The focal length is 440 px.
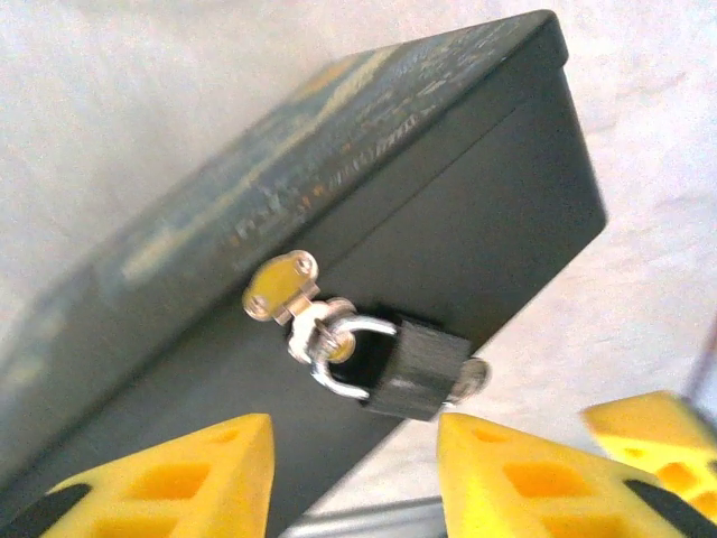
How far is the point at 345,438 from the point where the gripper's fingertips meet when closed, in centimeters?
6.2

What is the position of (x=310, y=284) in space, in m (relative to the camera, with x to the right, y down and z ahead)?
(-0.011, 0.004, 0.122)

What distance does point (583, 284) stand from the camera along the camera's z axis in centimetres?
44.7

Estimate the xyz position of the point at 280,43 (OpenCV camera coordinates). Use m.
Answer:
(-0.044, -0.139, 0.267)

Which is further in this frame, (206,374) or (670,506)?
(206,374)

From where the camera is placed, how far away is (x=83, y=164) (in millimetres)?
244

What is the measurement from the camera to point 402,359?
0.134m

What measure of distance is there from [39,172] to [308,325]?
207 millimetres

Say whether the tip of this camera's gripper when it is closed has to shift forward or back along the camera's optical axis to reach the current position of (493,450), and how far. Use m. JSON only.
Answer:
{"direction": "back", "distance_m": 0.021}

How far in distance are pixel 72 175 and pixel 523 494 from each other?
0.269 m

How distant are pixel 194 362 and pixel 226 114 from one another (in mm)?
195

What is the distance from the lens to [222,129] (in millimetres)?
269

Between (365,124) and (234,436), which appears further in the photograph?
(365,124)

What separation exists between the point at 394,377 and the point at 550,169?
3.55 inches

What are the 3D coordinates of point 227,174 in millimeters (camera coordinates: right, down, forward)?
(-61, -47, 217)

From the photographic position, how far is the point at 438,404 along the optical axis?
0.145m

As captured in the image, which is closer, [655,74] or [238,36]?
[238,36]

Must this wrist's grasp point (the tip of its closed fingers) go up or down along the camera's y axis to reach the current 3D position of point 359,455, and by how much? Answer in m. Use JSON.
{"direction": "down", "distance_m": 0.031}

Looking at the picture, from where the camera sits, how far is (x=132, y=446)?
0.388ft

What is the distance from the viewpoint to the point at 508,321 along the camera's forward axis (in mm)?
167

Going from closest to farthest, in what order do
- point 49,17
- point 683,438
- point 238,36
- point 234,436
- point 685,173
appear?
point 234,436 < point 683,438 < point 49,17 < point 238,36 < point 685,173

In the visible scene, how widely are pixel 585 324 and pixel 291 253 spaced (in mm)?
443

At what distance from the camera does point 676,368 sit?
571 mm

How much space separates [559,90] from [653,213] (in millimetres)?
403

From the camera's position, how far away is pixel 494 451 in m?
0.072

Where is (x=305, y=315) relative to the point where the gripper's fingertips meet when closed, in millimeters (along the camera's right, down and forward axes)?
(-14, -23, 30)

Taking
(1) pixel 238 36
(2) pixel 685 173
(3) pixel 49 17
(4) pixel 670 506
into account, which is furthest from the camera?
(2) pixel 685 173
